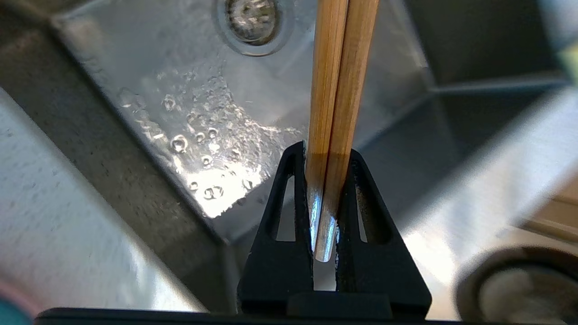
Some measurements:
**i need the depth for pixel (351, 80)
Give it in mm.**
Pixel (351, 80) sits about 86 millimetres away.

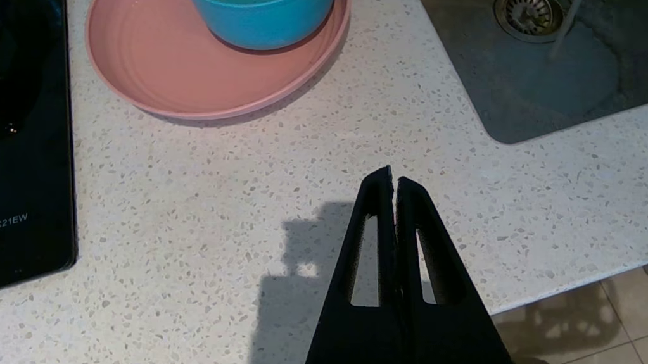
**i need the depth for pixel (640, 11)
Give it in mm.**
Pixel (640, 11) sits about 312 millimetres away.

